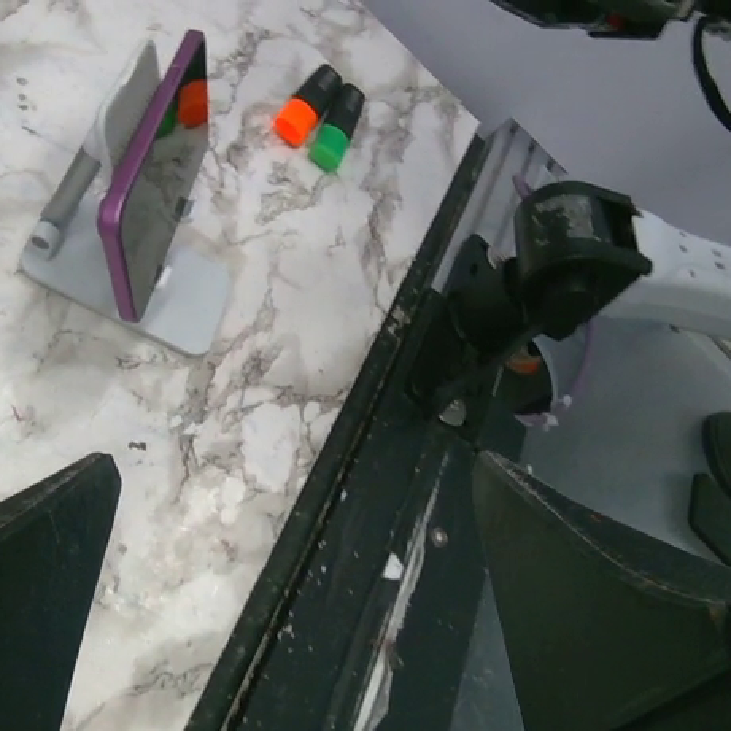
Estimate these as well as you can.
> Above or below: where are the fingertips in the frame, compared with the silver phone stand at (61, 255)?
below
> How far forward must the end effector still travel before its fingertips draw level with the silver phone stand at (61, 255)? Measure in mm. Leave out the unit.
189
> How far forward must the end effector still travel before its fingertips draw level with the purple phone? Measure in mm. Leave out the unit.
170
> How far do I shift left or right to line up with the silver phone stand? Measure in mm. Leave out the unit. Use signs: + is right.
-134
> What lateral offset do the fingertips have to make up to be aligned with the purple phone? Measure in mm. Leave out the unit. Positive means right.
-67
